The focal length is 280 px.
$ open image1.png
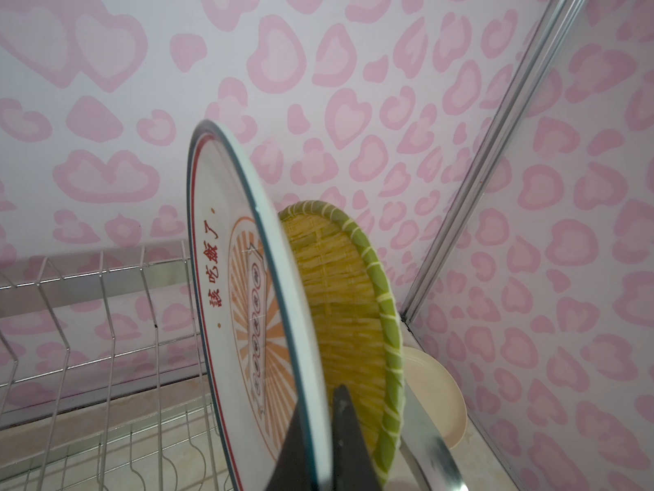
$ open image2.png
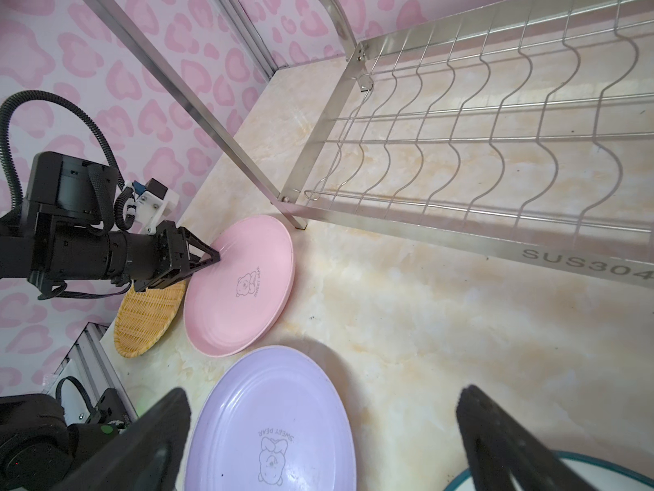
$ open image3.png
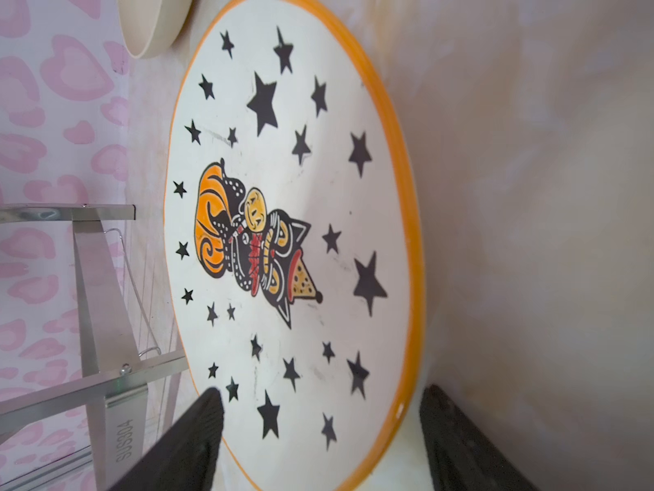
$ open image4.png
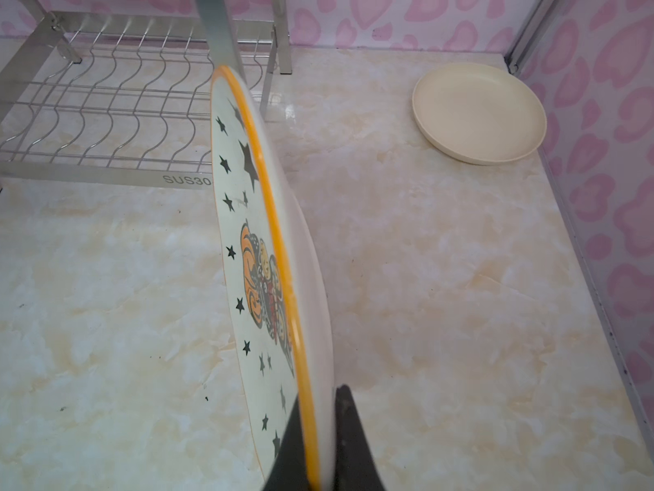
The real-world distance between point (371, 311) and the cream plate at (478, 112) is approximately 364 mm.
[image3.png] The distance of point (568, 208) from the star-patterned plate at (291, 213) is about 97 mm.
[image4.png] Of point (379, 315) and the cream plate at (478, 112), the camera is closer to point (379, 315).
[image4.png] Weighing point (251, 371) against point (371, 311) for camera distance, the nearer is point (251, 371).
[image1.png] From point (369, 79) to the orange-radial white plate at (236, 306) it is 339 mm.
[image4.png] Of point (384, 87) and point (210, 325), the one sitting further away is point (384, 87).
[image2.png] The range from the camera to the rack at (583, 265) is 195 mm.
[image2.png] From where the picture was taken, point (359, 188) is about 384 mm away.
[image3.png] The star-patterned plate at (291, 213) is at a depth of 129 mm.
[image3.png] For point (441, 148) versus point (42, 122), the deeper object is point (42, 122).
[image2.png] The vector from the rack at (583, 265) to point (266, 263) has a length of 344 mm.
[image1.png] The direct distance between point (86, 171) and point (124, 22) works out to 154 mm.
